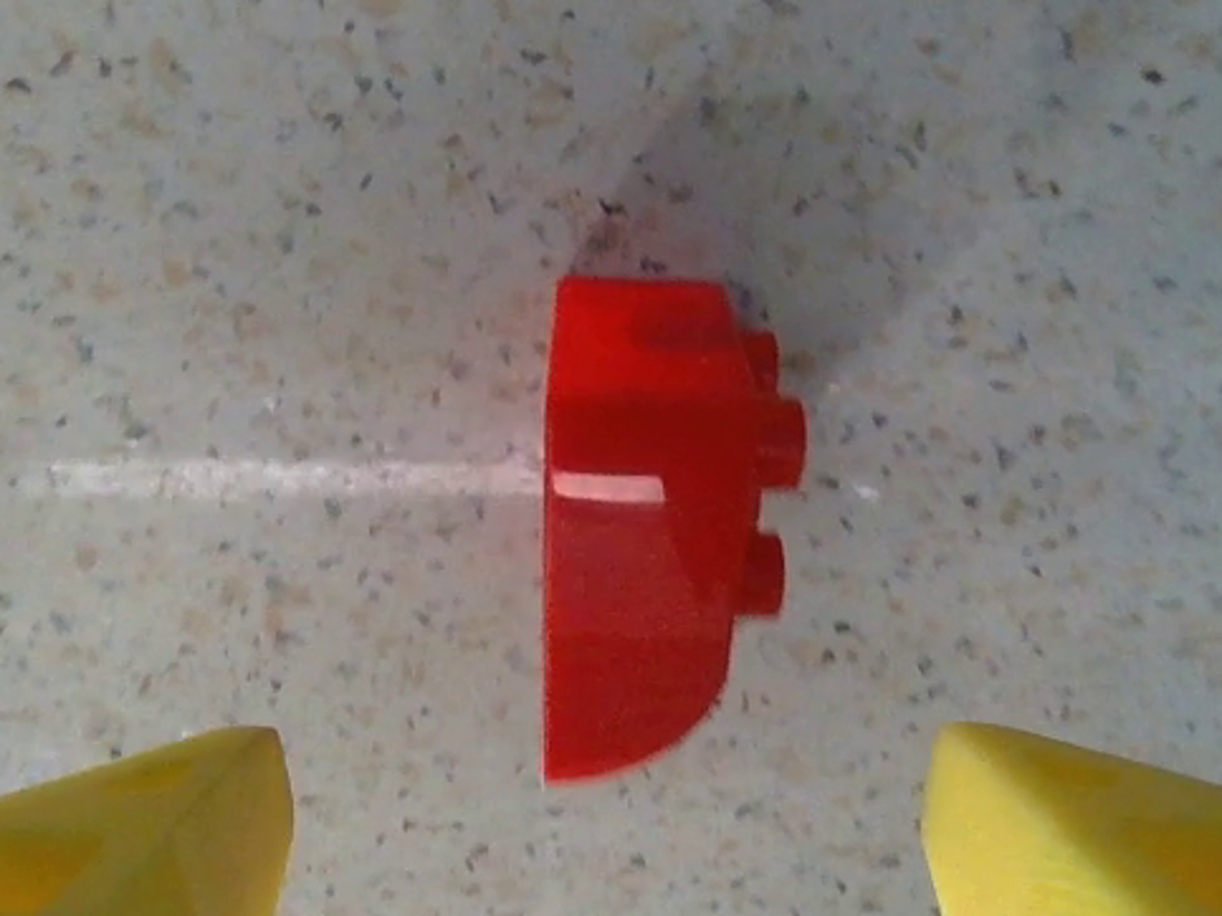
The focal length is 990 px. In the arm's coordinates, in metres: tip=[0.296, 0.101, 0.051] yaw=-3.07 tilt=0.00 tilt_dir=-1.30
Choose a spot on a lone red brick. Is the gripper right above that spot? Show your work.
Lone red brick: at (643, 550)
Where the gripper would land: (604, 698)
Error right in the picture ≈ 0.004 m
Error up in the picture ≈ 0.018 m
Picture right, in the arm's axes = (cos(yaw), sin(yaw)) = (cos(-3.07), sin(-3.07)) = (-0.997, -0.072)
Picture up, in the arm's axes = (-sin(yaw), cos(yaw)) = (0.072, -0.997)
Move = error right × picture right + error up × picture up = 0.004 × (-0.997, -0.072) + 0.018 × (0.072, -0.997) = (-0.003, -0.018) m
Target = tip + move = (0.296, 0.101) + (-0.003, -0.018) = (0.293, 0.083) m
Distance to move = √((-0.003)² + (-0.018)²) = 0.018 m
Lined up (within 0.02 m)? 0.018 < 0.02, so yes
